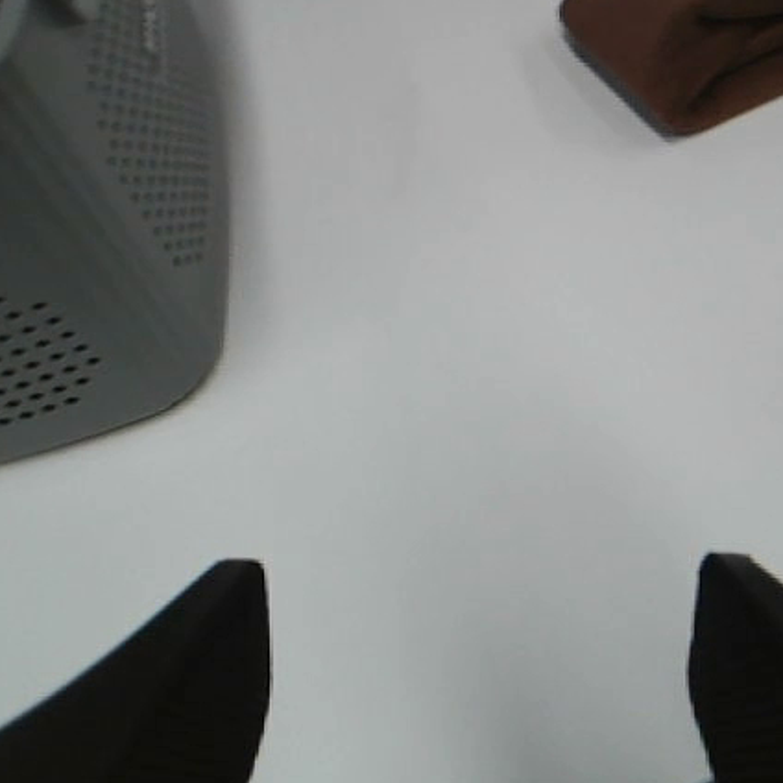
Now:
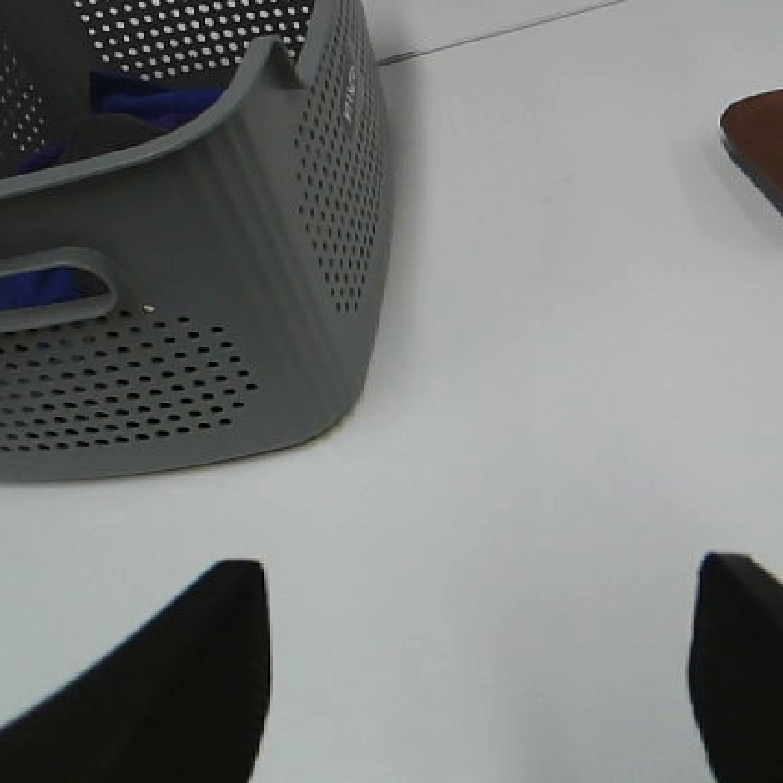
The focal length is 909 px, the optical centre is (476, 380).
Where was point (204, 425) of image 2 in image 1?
[49, 407]
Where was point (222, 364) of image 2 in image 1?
[54, 342]
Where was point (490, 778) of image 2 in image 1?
[400, 726]
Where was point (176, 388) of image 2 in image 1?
[7, 373]
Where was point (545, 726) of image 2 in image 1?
[449, 665]
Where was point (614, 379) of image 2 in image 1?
[481, 301]
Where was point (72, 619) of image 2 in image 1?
out of view
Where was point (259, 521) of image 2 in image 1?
[126, 500]
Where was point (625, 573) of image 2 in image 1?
[512, 500]
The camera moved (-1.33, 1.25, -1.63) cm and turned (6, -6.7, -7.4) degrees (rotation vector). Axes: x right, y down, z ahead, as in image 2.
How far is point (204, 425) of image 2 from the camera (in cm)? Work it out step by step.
Same point in image 1: (49, 407)
Lens distortion: small
Corrected for the turn = (49, 407) rotated by (-6, 6.7, 7.4) degrees = (165, 453)
Disparity in x = 165 - 204 = -39 px
Pixels from centre = 165 - 476 = -311 px
Depth = (focal length * move right - pixels from centre * move ahead) / disparity = (909 * (-1.33) - (-311) * (-1.63)) / (-39) = (-1208.97 - 506.93) / (-39) = -1715.9 / (-39) = 44.0 cm
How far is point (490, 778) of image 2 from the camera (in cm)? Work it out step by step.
Same point in image 1: (400, 726)
Lens distortion: small
Corrected for the turn = (400, 726) rotated by (-6, 6.7, 7.4) degrees = (453, 831)
Disparity in y = 831 - 778 = 53 px
Pixels from centre = 831 - 380 = 451 px
Depth = (focal length * move down - pixels from centre * move ahead) / disparity = (909 * 1.25 - 451 * (-1.63)) / 53 = (1136.25 - (-735.13)) / 53 = 1871.38 / 53 = 35.3 cm
